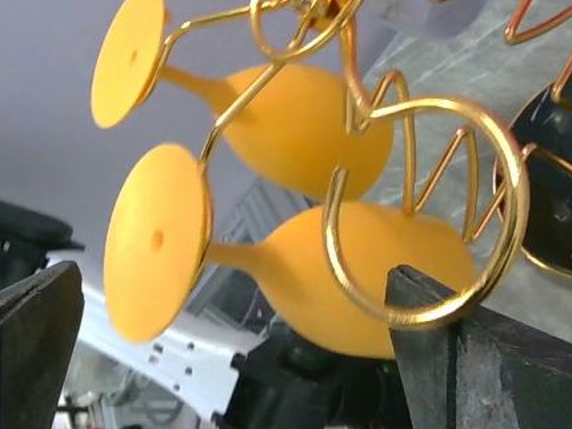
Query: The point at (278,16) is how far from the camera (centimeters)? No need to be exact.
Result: 52 centimeters from the camera.
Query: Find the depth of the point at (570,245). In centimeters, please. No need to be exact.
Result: Its depth is about 36 centimeters.
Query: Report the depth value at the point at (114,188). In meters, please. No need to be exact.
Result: Estimated at 0.59 meters.
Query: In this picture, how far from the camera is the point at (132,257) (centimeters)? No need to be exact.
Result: Roughly 20 centimeters from the viewpoint.
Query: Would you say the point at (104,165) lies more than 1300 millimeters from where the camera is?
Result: No.
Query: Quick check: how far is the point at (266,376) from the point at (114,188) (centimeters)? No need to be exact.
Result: ~32 centimeters
